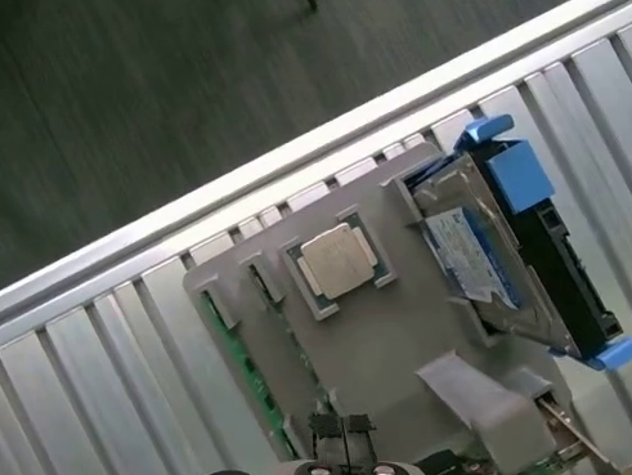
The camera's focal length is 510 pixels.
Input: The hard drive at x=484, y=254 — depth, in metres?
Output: 0.260 m
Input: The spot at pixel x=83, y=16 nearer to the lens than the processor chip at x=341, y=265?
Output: no
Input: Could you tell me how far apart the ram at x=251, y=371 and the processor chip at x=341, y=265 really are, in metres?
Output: 0.095 m
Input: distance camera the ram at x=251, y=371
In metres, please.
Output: 0.347 m
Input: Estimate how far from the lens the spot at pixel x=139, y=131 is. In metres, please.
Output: 1.225 m
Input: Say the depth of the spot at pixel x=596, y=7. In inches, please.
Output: 15.0 in
